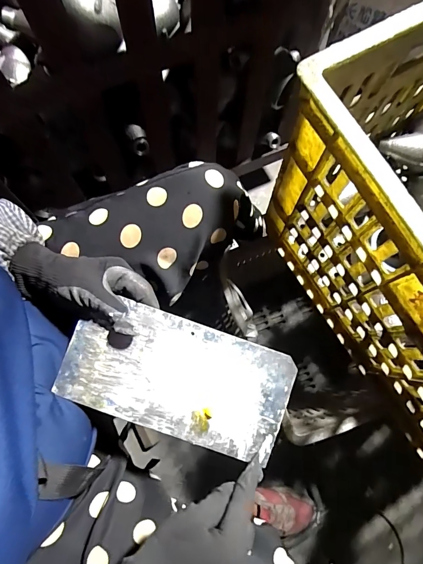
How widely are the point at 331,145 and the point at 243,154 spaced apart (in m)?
0.441

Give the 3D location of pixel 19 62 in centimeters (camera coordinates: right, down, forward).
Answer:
(-27.1, -31.1, 49.2)

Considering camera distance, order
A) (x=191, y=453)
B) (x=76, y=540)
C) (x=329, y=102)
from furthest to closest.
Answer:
(x=191, y=453) > (x=76, y=540) > (x=329, y=102)

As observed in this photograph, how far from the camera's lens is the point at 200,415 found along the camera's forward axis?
36.9 cm

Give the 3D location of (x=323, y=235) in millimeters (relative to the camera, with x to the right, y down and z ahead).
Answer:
(138, -57, 429)

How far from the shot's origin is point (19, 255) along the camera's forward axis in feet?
1.193

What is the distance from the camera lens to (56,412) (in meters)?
0.345

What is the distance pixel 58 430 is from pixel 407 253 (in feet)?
1.190

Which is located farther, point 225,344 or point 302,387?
point 302,387

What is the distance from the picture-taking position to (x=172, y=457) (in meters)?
0.754

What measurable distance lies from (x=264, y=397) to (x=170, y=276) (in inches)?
7.06

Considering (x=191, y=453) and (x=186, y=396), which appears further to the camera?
(x=191, y=453)

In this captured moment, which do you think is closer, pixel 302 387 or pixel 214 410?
pixel 214 410

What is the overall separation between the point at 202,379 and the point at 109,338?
0.356 ft

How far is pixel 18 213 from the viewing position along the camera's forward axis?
39.7cm

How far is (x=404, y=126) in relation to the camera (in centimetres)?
53.6

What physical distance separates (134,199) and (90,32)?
0.610ft

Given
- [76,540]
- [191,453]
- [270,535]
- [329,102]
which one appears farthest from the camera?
[191,453]

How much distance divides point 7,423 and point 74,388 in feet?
0.377

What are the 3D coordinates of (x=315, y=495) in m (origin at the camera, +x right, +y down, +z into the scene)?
(0.216, 0.444, 0.724)

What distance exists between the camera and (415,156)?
514mm

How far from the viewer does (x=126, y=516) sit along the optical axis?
0.387 m

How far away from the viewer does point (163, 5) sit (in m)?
0.434
